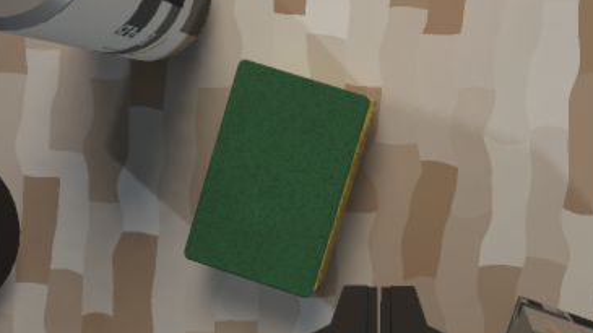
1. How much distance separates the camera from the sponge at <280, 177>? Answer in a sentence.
The camera is separated from the sponge at <280, 177> by 317 mm.
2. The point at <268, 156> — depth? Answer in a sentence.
In this image, the depth of the point at <268, 156> is roughly 318 mm.
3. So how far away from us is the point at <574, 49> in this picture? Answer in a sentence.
Relative to the camera, the point at <574, 49> sits at a depth of 318 mm.
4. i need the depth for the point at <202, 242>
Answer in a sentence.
Measured from the camera, the point at <202, 242> is 328 mm away.
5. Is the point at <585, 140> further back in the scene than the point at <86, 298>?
no
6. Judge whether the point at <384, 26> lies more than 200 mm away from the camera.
yes
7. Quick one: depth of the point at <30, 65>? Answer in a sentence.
Relative to the camera, the point at <30, 65> sits at a depth of 380 mm.
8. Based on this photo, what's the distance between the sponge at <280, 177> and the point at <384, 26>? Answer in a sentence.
The straight-line distance between the sponge at <280, 177> and the point at <384, 26> is 92 mm.
